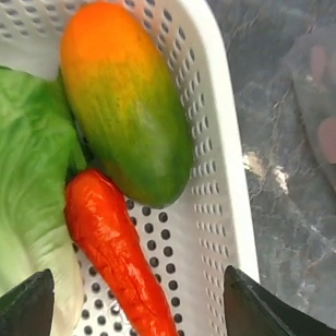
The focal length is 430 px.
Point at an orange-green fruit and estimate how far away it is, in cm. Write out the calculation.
Location: (123, 99)
Edge pixels: (81, 6), (174, 202)
Size in pixels = sqrt((174 - 81)^2 + (202 - 6)^2) = 217 px
Actual size: about 11.9 cm
Depth = focal length * actual size / size in pixels = 430 * 11.9 / 217 = 23.6 cm
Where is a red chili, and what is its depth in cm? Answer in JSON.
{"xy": [120, 263], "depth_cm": 26.3}
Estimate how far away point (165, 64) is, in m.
0.230
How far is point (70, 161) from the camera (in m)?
0.251
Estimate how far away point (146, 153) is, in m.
0.233
